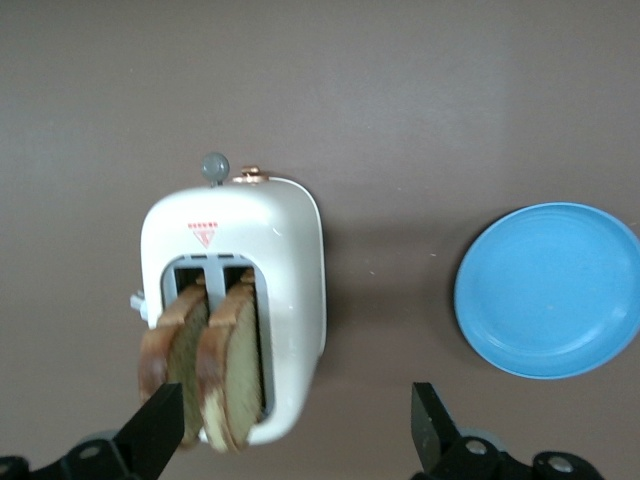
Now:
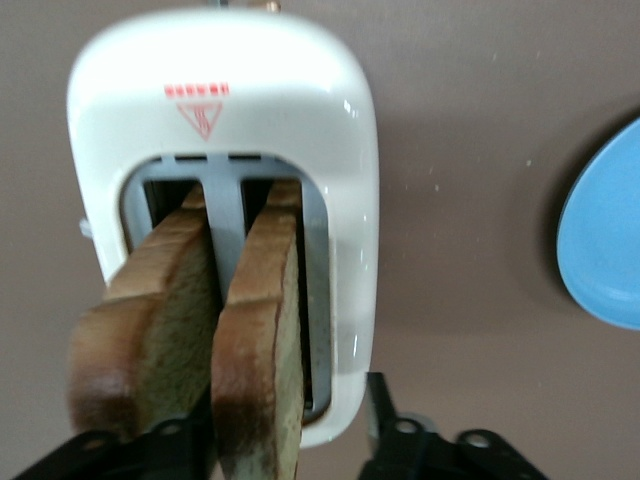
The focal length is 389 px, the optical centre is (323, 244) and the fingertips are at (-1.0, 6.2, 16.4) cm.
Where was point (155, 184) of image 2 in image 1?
[180, 270]
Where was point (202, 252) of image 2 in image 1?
[204, 307]
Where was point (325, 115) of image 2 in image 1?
[263, 235]
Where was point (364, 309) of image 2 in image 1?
[293, 342]
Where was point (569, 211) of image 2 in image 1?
[459, 283]
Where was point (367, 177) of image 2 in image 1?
[289, 265]
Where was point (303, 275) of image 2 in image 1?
[257, 320]
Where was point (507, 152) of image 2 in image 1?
[417, 247]
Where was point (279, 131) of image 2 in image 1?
[241, 243]
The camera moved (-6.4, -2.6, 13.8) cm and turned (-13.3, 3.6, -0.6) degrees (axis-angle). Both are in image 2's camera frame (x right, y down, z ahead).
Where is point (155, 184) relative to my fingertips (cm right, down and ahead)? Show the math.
Same point in image 1: (180, 270)
Lens distortion: small
With the camera's turn undone = (180, 270) rotated by (13.3, -3.6, 0.6) degrees = (150, 177)
Parallax in y = 177 − 184 = -7 px, too small to triangulate
Depth ≈ 16.9 cm
Right of the camera = (x − centre x) × depth ÷ focal length = (155 − 323) × 16.9 ÷ 389 = -7.3 cm
Down from the camera = (y − centre y) × depth ÷ focal length = (184 − 244) × 16.9 ÷ 389 = -2.6 cm
Offset = (right, down, depth) − fingertips = (-7.3, -2.6, 16.9) − (-1.0, 6.2, 16.4) = (-6.3, -8.8, 0.5) cm
Would the fingertips close on that exact spot? no
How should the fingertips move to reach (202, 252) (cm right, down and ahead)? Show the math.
Same point in image 1: (204, 307)
Lens distortion: small
With the camera's turn undone = (204, 307) rotated by (13.3, -3.6, 0.6) degrees = (178, 215)
Parallax in y = 215 − 252 = -37 px
Pixels from centre = 215 − 244 = -29 px
Depth = (focal length × move down − pixels from centre × move ahead) ÷ parallax = (389 × (-2.6) − (-29) × 13.8) ÷ (-37) = (-1011.4 − (-400.2)) ÷ (-37) = -611.2 ÷ (-37) = 16.5 cm
Right of the camera = (x − centre x) × depth ÷ focal length = (202 − 323) × 16.5 ÷ 389 = -5.1 cm
Down from the camera = (y − centre y) × depth ÷ focal length = (252 − 244) × 16.5 ÷ 389 = 0.3 cm
Offset = (right, down, depth) − fingertips = (-5.1, 0.3, 16.5) − (-1.0, 6.2, 16.4) = (-4.1, -5.9, 0.1) cm
Would the fingertips close on that exact spot? no
